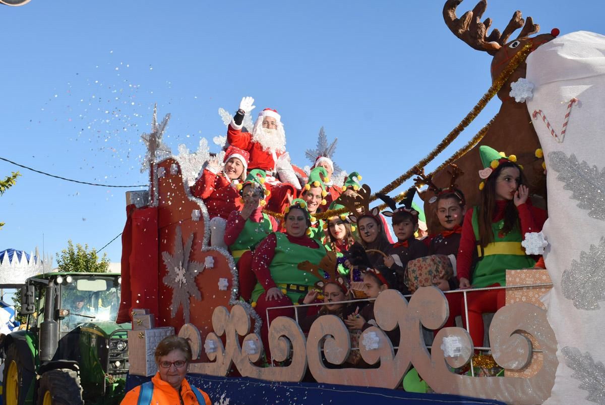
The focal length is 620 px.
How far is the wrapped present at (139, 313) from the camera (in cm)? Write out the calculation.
Endpoints: (130, 314), (149, 310)
Actual span ~ 18.0 cm
Span in the image = sqrt((149 - 130)**2 + (314 - 310)**2) = 19 px
Distance = focal length * actual span / span in the image = 620 * 18.0 / 19 = 587.4 cm
